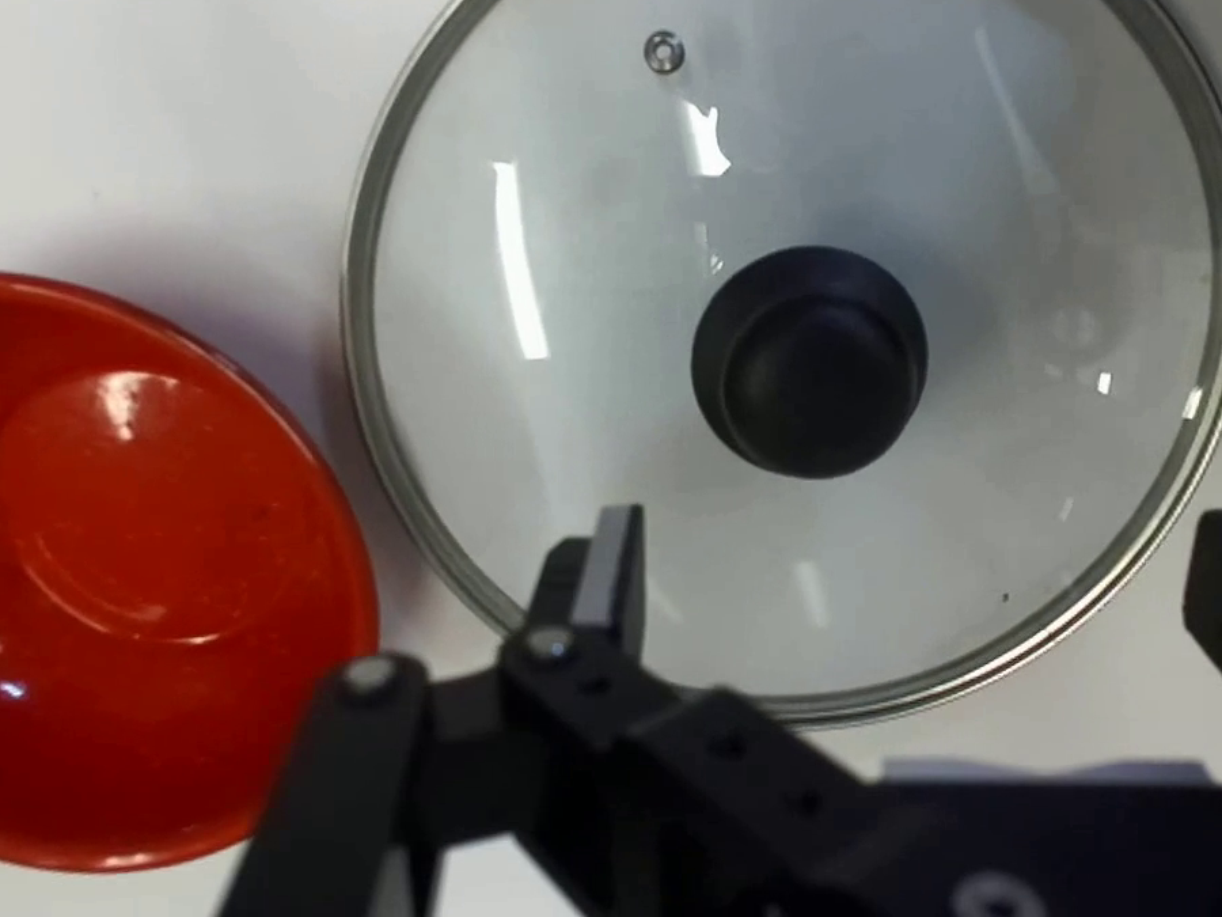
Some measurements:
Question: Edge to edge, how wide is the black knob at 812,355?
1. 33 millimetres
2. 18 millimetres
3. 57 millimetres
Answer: 3

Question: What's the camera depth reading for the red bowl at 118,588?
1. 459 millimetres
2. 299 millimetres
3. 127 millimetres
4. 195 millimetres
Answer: 2

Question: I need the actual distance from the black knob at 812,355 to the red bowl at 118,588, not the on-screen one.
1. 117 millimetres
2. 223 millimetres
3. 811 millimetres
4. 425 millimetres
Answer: 2

